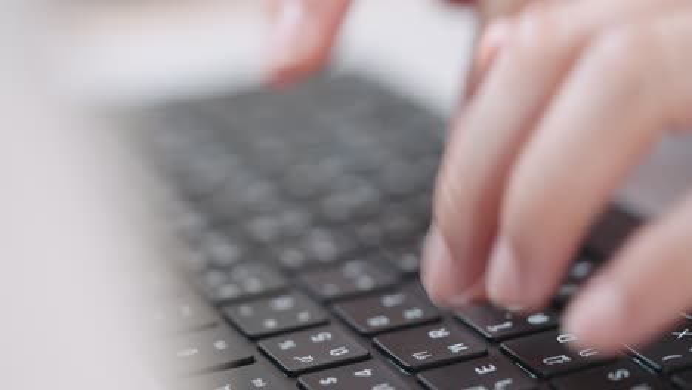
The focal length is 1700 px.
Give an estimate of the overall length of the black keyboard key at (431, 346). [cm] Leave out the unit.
1.7
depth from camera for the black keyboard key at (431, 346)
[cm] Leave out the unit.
27.6
